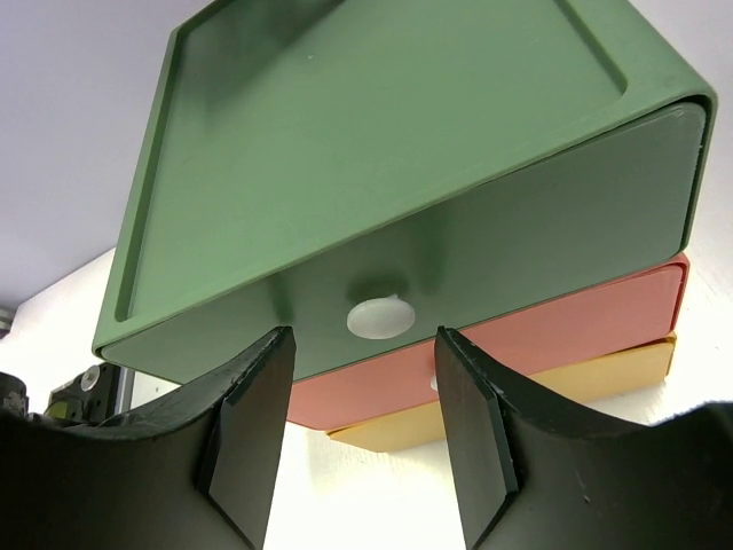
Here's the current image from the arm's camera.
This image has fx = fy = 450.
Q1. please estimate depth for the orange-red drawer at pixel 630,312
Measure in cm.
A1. Roughly 17.4 centimeters.

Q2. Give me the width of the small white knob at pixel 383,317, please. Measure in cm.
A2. Roughly 2.1 centimeters.

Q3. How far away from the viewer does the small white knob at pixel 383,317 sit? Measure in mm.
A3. Roughly 142 millimeters.

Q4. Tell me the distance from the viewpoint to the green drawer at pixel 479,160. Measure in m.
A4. Roughly 0.114 meters.

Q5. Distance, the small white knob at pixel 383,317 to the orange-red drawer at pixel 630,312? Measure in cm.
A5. Roughly 10.3 centimeters.

